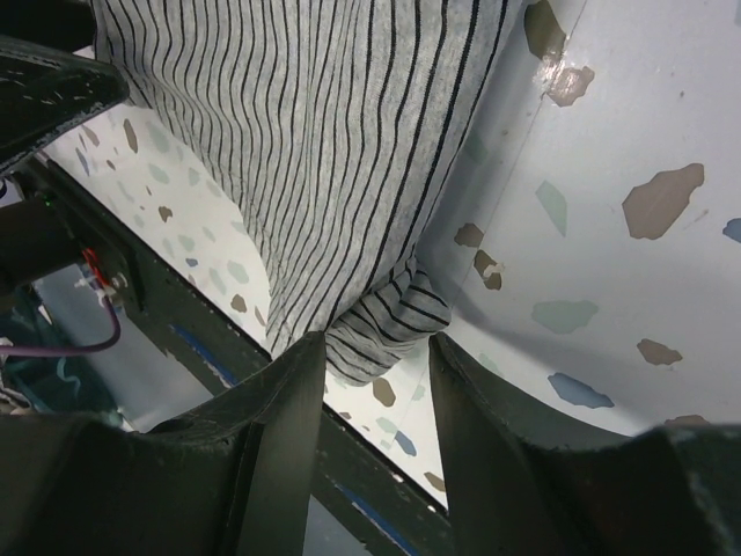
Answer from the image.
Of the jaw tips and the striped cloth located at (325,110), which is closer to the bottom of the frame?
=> The jaw tips
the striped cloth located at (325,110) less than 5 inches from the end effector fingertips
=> Yes
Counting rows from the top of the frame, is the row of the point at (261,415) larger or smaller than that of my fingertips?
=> Larger
